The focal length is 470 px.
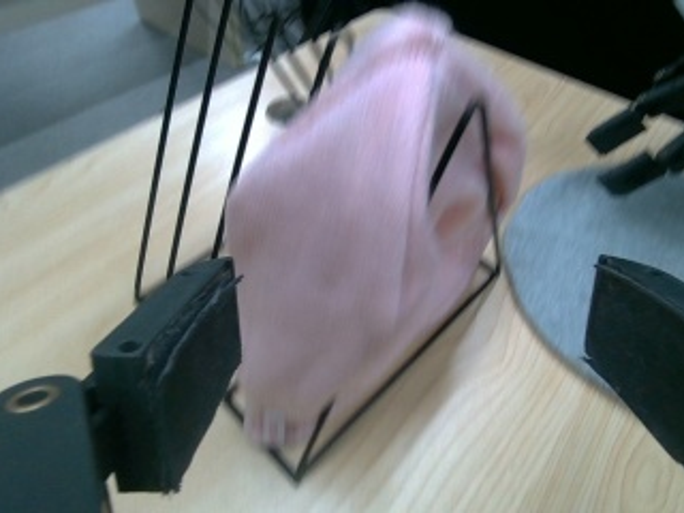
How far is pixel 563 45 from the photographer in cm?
122.8

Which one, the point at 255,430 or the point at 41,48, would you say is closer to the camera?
the point at 255,430

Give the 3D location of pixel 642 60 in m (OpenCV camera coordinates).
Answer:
(0.754, -0.492, 1.121)

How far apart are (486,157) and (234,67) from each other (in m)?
1.649

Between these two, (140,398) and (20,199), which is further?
(20,199)

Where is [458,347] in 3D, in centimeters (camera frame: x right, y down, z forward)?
(7.3, 5.7, 28.8)

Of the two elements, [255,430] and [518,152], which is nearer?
[518,152]

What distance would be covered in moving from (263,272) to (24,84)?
1.792m

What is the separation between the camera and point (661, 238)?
0.342m

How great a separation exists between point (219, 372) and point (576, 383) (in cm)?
25.2

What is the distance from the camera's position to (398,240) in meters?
0.136

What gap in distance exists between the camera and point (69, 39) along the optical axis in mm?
1735

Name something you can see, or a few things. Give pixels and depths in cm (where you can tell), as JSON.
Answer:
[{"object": "pink knit hat", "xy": [360, 225], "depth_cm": 13.9}, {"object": "grey hat", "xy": [680, 234], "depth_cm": 34.6}, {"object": "black wire rack", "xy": [199, 129]}]

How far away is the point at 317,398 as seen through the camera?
0.197m

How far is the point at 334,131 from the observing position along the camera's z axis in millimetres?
139

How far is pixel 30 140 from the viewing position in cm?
136.1

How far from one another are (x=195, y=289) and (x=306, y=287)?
0.078 meters

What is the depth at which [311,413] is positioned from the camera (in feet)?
0.692
